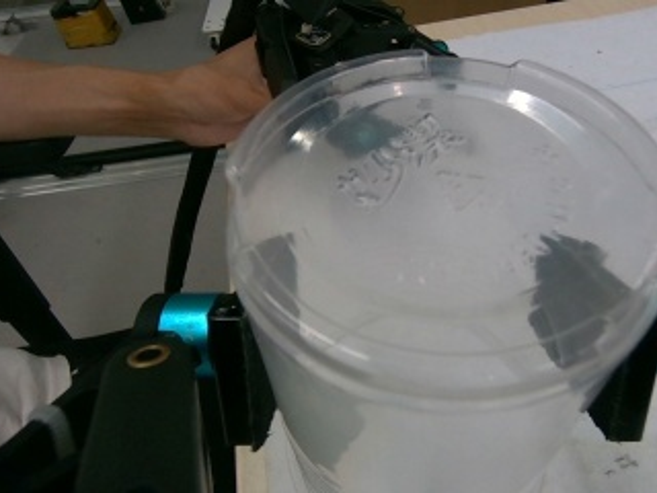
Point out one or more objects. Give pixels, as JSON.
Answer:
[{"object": "cup", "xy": [448, 255]}]

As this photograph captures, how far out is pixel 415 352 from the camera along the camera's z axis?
6.0 cm

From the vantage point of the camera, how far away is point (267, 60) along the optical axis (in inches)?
10.69

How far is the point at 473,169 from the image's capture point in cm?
7.3

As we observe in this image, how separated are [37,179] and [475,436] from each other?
1.65 m

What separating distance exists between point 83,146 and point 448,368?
1678 millimetres

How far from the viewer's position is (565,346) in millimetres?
58

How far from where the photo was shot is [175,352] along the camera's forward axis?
0.232 ft

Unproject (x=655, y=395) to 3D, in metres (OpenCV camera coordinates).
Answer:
(0.163, 0.074, 0.206)

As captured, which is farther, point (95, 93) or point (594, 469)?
point (95, 93)

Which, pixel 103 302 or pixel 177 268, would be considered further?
pixel 103 302

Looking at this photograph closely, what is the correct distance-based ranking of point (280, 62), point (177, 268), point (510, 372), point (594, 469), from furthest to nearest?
1. point (177, 268)
2. point (280, 62)
3. point (594, 469)
4. point (510, 372)

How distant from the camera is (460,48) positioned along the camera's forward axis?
1.468 ft

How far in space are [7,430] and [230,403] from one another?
0.36 m

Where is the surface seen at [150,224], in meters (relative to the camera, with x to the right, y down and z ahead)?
(-0.476, -0.059, 1.256)

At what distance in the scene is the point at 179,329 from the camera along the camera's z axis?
81 mm

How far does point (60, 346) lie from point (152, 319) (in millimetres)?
494

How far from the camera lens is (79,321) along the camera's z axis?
1087 mm
